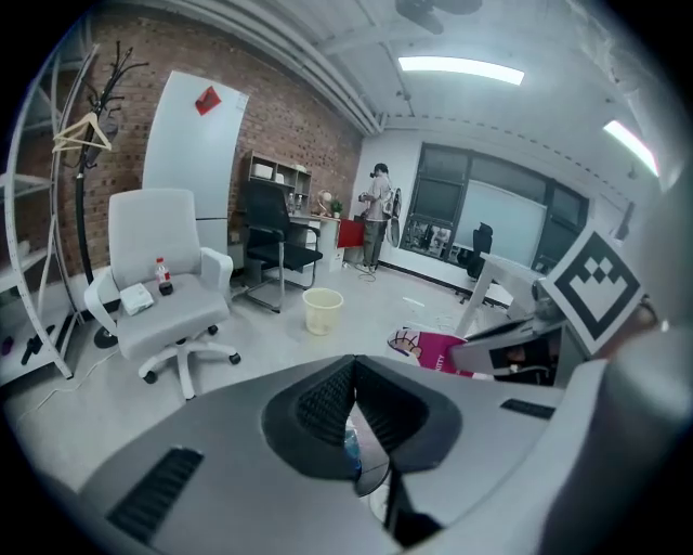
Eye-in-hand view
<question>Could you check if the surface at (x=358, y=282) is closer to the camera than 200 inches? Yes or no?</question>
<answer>yes</answer>
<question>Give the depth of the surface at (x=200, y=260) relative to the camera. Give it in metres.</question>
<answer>approximately 0.694 metres</answer>
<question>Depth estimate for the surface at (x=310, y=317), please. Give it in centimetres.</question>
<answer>approximately 101.2 centimetres</answer>
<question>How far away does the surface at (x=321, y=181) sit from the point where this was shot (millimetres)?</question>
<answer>approximately 2237 millimetres</answer>
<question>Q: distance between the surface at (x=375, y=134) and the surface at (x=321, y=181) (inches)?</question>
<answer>approximately 63.6 inches</answer>
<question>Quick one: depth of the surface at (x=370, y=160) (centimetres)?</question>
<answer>approximately 275.1 centimetres</answer>
